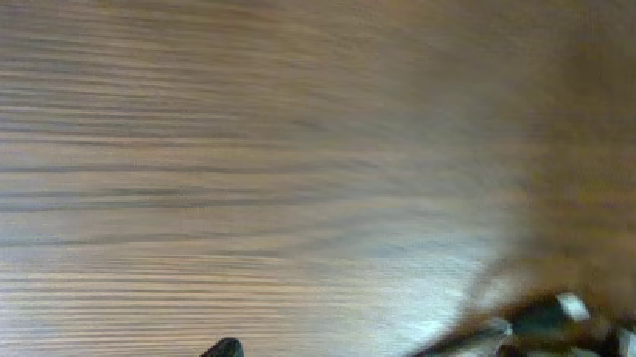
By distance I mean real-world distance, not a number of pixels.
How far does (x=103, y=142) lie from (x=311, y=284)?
0.073 metres

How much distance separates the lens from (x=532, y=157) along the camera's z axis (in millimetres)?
160

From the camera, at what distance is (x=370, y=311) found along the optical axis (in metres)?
0.168

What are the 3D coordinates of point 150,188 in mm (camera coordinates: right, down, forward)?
(-46, 3, 145)

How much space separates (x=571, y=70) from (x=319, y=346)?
0.122 metres

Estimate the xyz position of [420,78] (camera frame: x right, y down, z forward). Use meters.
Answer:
(0.030, -0.030, 0.147)

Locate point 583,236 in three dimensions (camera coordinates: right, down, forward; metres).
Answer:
(0.097, 0.021, 0.173)

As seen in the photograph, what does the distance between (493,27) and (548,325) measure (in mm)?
113

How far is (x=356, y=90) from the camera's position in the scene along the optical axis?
0.146 m

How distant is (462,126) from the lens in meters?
0.153

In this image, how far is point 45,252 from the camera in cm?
14.7

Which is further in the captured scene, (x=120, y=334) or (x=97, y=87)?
(x=120, y=334)

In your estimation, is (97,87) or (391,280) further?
(391,280)

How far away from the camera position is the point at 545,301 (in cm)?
17.9

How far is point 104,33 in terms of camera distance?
13.3cm

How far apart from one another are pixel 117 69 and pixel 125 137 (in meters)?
0.018

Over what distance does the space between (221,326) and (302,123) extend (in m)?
0.069

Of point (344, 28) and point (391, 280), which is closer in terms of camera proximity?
point (344, 28)

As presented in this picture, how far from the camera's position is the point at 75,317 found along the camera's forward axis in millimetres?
153

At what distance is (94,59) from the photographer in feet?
0.440
